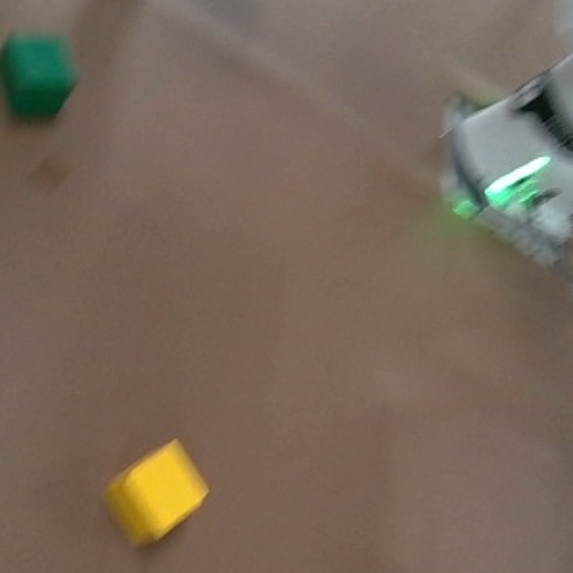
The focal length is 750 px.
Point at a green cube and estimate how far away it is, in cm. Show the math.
Pixel: (39, 73)
Endpoints: (38, 35), (38, 115)
Size in pixels = 115 - 35 = 80 px
Real size ≈ 7.1 cm
Distance from the camera = focal length · real size / size in pixels = 750 · 7.1 / 80 = 66.6 cm
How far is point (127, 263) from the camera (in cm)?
68.9
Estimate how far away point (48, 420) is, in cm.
59.5
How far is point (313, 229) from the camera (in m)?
0.84
